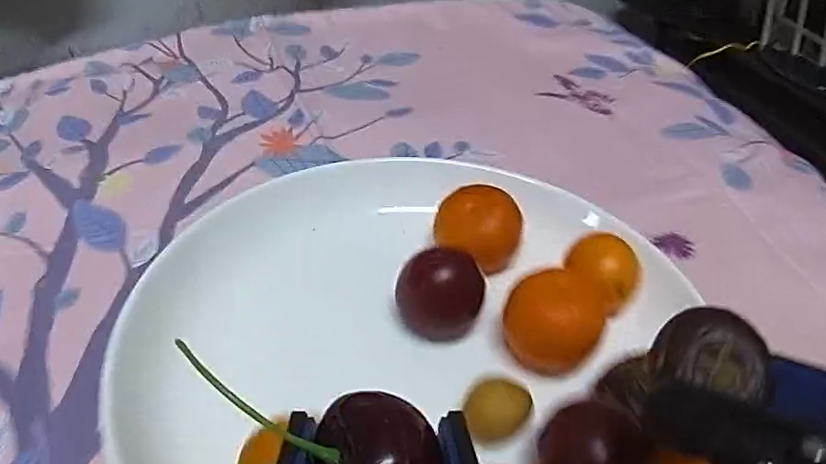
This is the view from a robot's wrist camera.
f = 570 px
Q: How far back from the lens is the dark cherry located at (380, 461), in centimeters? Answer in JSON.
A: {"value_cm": 10.4}
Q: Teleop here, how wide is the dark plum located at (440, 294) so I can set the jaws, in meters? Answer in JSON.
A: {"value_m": 0.038}
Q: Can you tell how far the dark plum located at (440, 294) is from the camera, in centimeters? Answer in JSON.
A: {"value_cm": 23.0}
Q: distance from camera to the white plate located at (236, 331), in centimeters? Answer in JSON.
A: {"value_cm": 24.1}
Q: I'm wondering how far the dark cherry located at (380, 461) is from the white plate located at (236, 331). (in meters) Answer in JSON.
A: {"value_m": 0.151}
